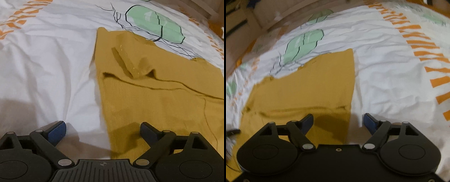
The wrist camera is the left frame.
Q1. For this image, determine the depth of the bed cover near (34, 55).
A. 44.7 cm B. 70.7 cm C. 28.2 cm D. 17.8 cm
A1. D. 17.8 cm

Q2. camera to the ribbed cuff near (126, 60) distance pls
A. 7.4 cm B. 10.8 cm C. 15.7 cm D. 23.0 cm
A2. D. 23.0 cm

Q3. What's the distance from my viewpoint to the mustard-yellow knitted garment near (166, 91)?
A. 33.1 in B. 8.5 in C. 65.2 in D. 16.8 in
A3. B. 8.5 in

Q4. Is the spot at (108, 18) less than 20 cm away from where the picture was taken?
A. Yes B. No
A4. B. No

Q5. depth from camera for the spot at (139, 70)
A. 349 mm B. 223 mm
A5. B. 223 mm

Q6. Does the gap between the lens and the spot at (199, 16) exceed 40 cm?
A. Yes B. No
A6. A. Yes

